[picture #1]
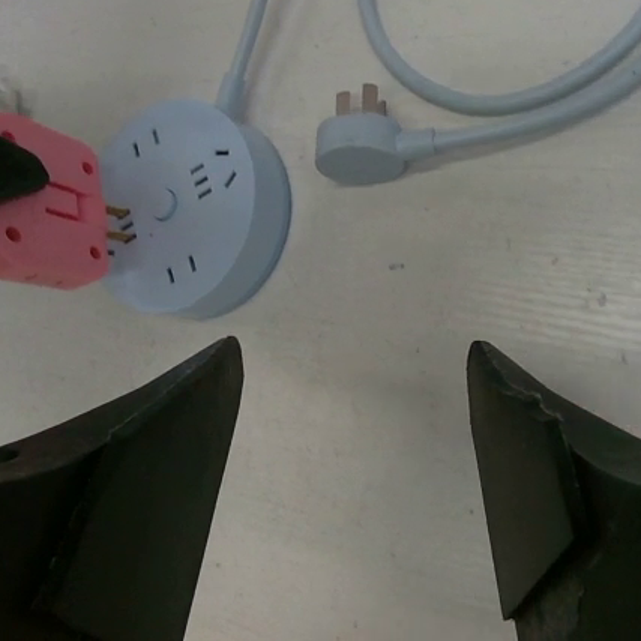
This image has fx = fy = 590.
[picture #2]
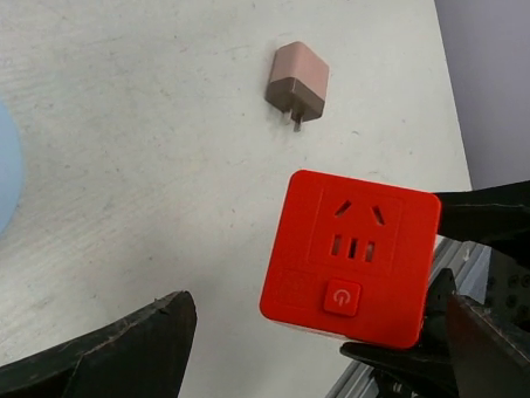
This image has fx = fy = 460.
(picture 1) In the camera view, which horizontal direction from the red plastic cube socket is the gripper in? right
